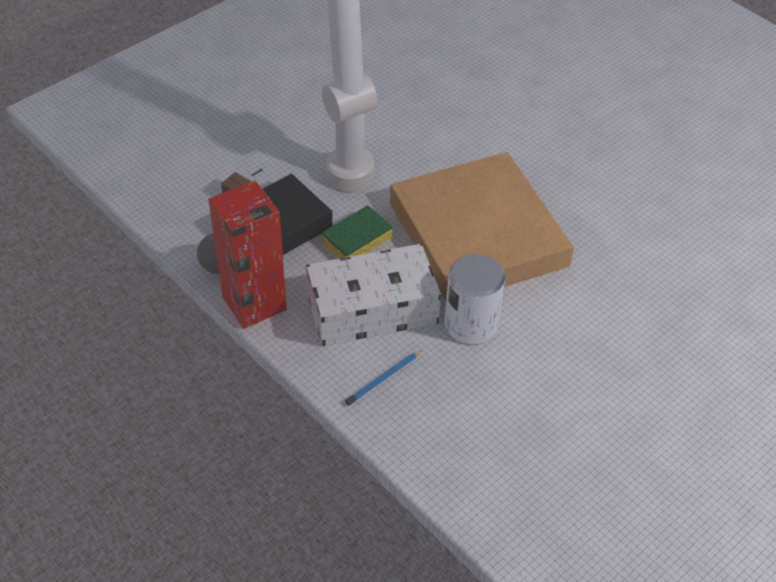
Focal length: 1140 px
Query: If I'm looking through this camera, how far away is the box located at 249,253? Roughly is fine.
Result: 1.5 m
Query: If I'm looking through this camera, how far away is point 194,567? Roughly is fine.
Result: 2.2 m
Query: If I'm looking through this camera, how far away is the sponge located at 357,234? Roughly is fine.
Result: 1.6 m
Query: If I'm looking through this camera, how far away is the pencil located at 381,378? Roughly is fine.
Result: 1.5 m
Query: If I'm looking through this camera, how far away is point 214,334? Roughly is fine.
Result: 2.5 m
